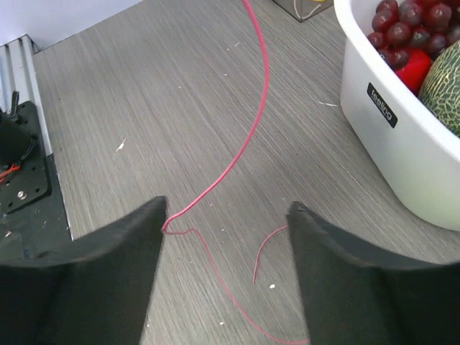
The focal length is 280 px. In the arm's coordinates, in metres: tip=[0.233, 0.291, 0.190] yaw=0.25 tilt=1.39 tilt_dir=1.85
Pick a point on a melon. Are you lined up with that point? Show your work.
Melon: at (440, 91)
Spot straight below the gripper: (255, 268)
Error right in the image: about 0.180 m
Error up in the image: about 0.131 m
Image right, in the arm's axes = (cos(yaw), sin(yaw)) = (cos(0.25), sin(0.25)) = (0.969, 0.247)
Image up, in the arm's axes = (-sin(yaw), cos(yaw)) = (-0.247, 0.969)
Move = error right * image right + error up * image up = 0.180 * (0.969, 0.247) + 0.131 * (-0.247, 0.969) = (0.142, 0.171) m
Goal = tip + move = (0.233, 0.291) + (0.142, 0.171) = (0.375, 0.462) m
Length of the move = sqrt(0.142^2 + 0.171^2) = 0.222 m
Lined up (within 0.02 m)? 0.222 >= 0.02, so no
